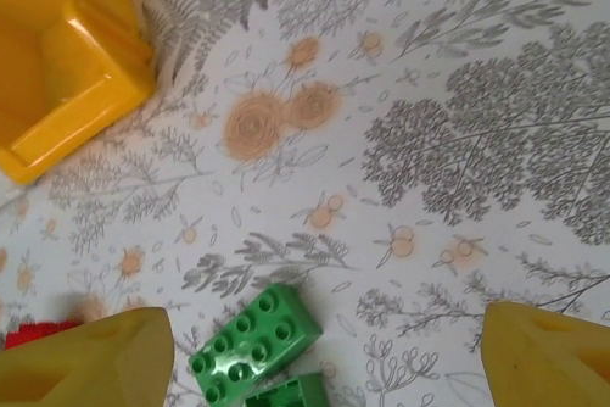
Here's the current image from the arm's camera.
In the direction the fingers point, how far is the yellow bin at 32,62 ahead of the jaws? Report lengths in millimeters. Answer in a sentence.
The yellow bin at 32,62 lies ahead of the gripper tips, along the gripper axis, by 326 mm.

hmm, the yellow bin at 32,62... left of my hand or right? Answer in a sentence.
Relative to the gripper, the yellow bin at 32,62 is on the left.

